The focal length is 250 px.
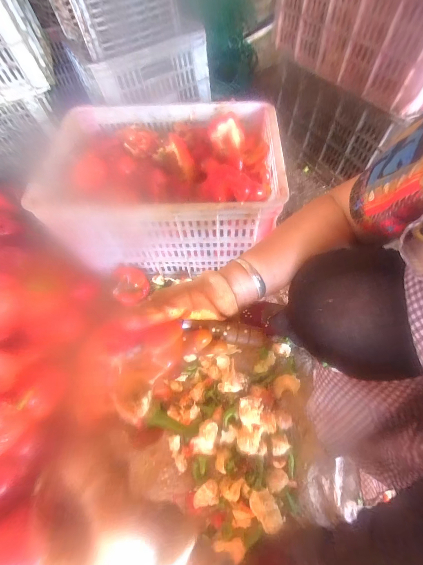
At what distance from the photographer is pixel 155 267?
68.9 centimetres

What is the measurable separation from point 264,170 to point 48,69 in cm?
70.4

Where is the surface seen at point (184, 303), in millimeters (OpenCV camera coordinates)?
(-27, 21, 252)

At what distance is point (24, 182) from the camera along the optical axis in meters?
0.893

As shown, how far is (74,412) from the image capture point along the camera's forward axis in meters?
0.554

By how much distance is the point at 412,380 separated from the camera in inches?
9.48

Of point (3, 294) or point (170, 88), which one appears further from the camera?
point (170, 88)

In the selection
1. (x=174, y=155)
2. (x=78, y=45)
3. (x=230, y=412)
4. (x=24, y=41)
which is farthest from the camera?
(x=78, y=45)

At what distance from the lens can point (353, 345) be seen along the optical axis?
238 mm

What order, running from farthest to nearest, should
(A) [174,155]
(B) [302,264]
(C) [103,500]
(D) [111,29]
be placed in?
(D) [111,29]
(A) [174,155]
(B) [302,264]
(C) [103,500]

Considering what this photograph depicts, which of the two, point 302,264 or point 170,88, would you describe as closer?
point 302,264

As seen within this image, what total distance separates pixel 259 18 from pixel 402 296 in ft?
7.524

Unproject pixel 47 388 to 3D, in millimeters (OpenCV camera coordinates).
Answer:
(-356, 228, 546)

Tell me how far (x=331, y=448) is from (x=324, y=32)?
2.953 ft

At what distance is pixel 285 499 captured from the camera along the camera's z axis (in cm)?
47.4

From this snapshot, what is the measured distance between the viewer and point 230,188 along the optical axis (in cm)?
45.9

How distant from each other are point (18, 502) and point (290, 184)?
3.541 ft

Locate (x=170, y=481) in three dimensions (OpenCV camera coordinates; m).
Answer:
(-0.080, 0.387, 0.490)

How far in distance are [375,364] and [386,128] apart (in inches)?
26.43

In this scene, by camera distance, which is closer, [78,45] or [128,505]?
[128,505]

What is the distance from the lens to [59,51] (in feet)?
3.063

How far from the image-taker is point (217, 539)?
45.2cm

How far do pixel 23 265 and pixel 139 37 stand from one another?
2.572 ft
